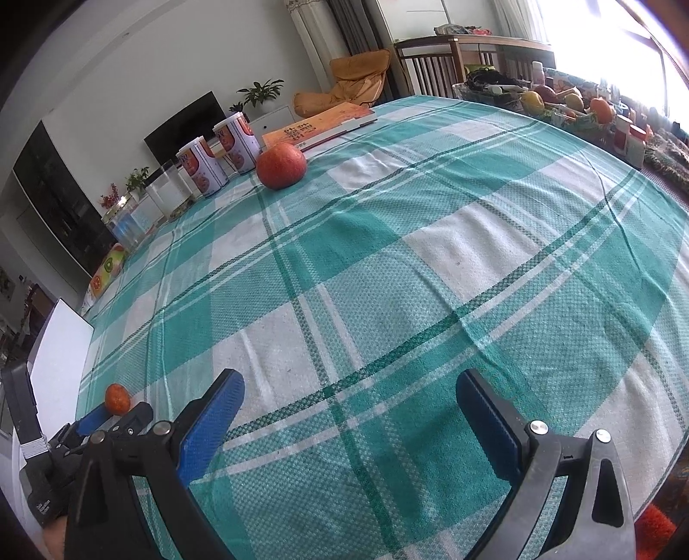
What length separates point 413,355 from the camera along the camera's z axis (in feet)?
0.446

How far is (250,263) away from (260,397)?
13.7 centimetres

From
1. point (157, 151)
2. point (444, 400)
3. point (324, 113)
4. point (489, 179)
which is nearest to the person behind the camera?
point (444, 400)

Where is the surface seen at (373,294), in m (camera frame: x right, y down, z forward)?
(0.016, -0.002, 0.171)

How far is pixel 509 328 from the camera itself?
0.125 meters

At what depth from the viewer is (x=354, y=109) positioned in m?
0.425

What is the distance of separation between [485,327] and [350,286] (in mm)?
92

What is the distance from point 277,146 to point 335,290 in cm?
23.4

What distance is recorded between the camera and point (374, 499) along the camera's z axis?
0.095 m

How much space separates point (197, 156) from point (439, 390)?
20.33 inches

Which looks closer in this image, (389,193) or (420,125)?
(389,193)

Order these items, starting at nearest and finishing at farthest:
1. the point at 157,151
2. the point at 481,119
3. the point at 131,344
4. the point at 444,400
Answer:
the point at 444,400
the point at 131,344
the point at 481,119
the point at 157,151

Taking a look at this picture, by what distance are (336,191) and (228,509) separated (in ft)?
0.969

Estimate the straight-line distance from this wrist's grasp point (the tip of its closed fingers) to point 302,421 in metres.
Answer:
0.041

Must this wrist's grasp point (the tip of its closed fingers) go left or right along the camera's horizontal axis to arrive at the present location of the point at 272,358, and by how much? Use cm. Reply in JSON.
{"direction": "left", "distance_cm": 5.1}

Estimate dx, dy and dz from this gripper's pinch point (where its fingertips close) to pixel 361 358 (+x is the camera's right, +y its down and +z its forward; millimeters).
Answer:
(6, -2, 16)

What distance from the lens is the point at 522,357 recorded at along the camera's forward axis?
11.2 centimetres

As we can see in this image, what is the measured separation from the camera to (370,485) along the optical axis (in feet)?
0.330

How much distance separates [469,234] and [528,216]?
0.189 feet

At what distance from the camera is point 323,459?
11.5 cm

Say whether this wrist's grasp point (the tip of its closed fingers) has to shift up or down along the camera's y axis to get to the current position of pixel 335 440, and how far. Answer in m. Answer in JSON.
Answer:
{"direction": "down", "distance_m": 0.036}

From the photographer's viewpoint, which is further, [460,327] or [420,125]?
[420,125]

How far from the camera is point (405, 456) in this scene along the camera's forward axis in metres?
0.105

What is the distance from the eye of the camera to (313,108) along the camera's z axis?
4.980ft

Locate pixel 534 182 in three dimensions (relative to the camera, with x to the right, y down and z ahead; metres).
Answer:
(0.175, -0.107, 0.188)

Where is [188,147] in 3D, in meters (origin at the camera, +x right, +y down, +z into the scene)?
(-0.293, -0.274, 0.364)

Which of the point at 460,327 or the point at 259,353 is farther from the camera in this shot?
the point at 259,353
